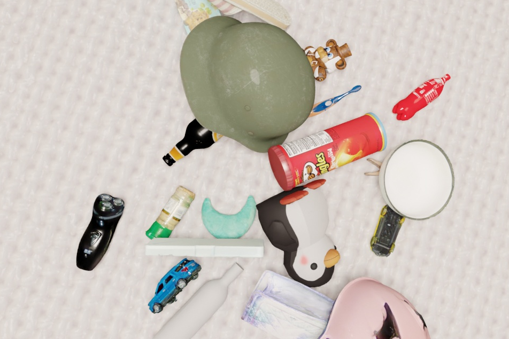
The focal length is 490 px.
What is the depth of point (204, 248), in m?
0.855
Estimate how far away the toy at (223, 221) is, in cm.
93.9
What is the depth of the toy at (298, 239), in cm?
91.3
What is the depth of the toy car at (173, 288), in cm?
89.2
